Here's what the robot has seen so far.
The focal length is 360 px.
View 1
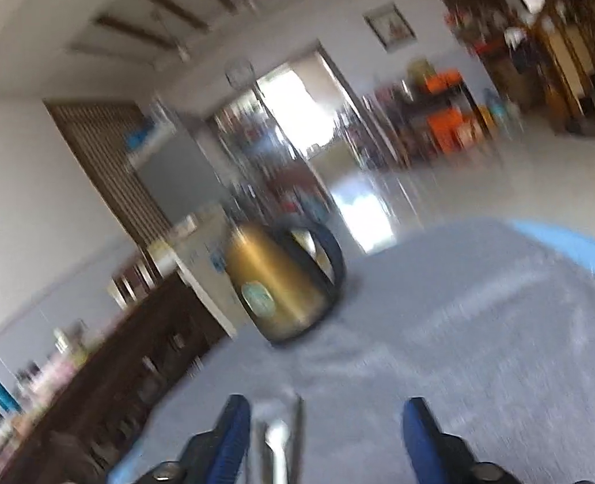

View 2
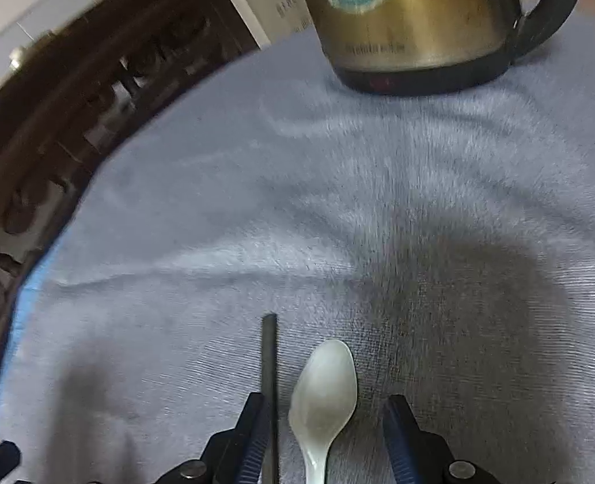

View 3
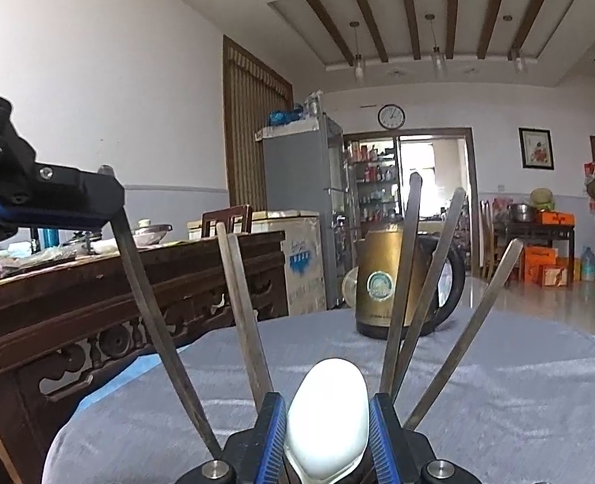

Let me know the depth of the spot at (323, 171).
3.13m
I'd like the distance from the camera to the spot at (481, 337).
0.55m
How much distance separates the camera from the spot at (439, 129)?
4.38m
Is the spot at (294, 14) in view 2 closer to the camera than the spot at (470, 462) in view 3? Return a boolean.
False
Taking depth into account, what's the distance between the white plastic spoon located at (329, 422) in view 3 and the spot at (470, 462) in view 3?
0.23m
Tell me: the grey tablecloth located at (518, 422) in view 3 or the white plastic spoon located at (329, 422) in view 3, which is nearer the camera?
The white plastic spoon
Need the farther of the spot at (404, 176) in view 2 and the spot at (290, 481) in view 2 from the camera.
The spot at (404, 176) in view 2
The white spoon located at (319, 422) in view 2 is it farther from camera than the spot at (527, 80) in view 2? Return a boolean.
False
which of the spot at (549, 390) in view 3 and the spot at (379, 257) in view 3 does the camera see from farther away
The spot at (379, 257) in view 3
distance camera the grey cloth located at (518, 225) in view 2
0.14m
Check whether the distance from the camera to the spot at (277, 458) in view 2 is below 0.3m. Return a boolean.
True
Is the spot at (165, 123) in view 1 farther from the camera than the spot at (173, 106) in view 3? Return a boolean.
True
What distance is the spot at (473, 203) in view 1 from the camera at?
2.24m
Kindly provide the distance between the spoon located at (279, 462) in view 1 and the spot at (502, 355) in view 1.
0.28m
